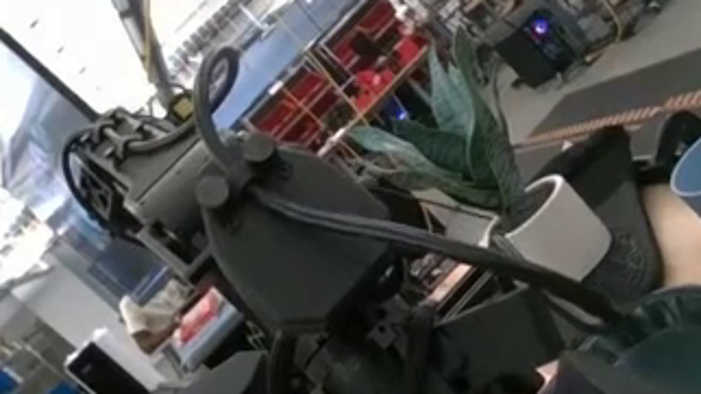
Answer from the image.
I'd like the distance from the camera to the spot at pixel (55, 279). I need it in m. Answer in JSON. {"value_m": 4.5}
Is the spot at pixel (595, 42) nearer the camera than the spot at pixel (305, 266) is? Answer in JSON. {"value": false}
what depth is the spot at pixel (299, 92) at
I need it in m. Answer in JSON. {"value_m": 5.2}
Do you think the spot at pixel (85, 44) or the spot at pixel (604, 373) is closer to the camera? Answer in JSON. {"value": "spot at pixel (604, 373)"}
